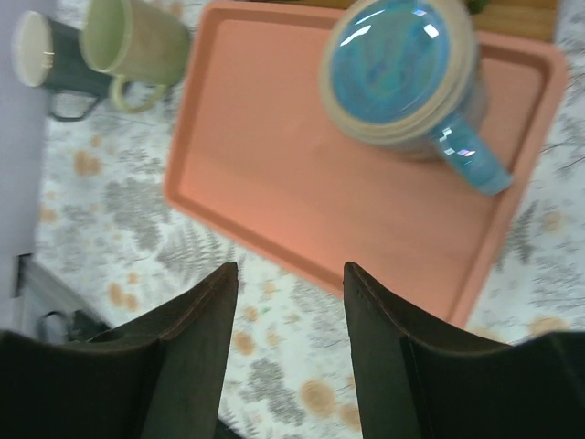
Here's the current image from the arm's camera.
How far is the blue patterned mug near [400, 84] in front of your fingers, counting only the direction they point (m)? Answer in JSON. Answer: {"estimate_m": 0.09}
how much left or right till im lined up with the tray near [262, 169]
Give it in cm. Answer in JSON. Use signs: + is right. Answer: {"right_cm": -3}
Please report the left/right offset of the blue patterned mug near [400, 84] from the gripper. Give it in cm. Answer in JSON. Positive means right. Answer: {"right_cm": 6}
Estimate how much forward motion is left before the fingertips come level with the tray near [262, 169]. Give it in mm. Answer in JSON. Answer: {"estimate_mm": 201}
